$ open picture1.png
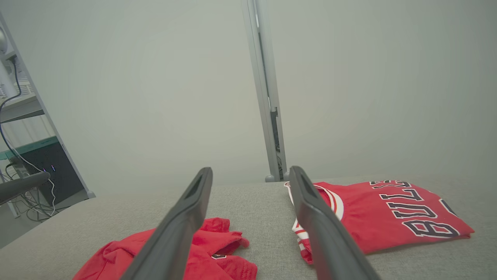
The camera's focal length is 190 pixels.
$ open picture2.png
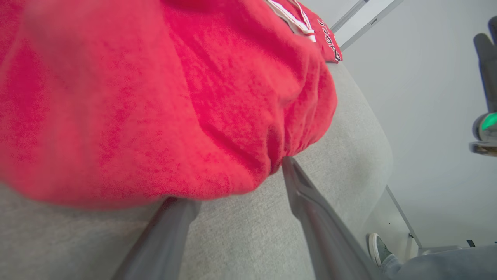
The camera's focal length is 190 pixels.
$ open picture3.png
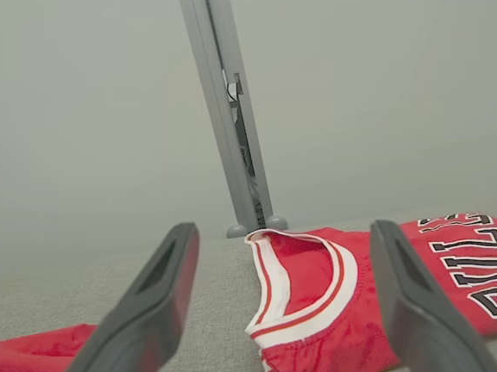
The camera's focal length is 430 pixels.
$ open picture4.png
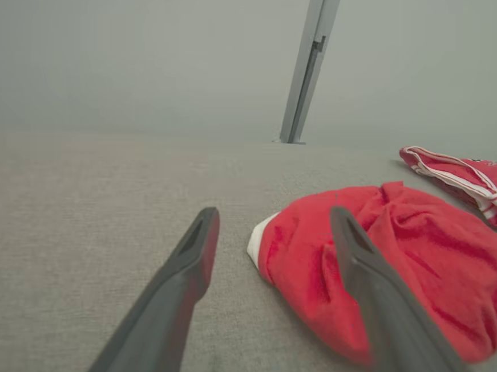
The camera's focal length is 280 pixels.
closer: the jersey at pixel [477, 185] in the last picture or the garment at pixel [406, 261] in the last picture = garment
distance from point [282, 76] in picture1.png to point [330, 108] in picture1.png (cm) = 19.8
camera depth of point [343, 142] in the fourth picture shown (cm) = 83.6
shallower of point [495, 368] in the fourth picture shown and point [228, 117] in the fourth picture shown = point [495, 368] in the fourth picture shown
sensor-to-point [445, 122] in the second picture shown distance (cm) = 79.3
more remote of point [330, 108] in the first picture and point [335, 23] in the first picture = point [330, 108] in the first picture
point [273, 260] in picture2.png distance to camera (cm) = 13.6
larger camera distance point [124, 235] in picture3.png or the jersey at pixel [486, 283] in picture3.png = point [124, 235] in picture3.png
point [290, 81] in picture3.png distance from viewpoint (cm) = 69.0
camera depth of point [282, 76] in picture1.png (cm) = 65.5
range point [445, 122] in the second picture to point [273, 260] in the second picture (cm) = 106.6
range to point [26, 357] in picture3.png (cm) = 27.4
